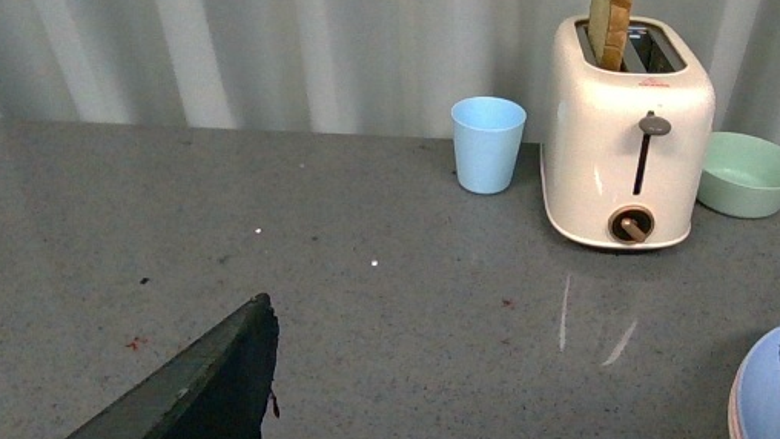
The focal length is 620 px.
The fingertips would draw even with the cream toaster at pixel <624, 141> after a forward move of 14.9 inches.
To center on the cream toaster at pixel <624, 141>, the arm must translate right.
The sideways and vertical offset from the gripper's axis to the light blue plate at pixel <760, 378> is 7.5 inches to the right and 10.0 inches down.
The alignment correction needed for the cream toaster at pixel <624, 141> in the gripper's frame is 4.6 inches to the right and 5.9 inches down.
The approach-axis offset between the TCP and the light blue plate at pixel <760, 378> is 8.6 inches.
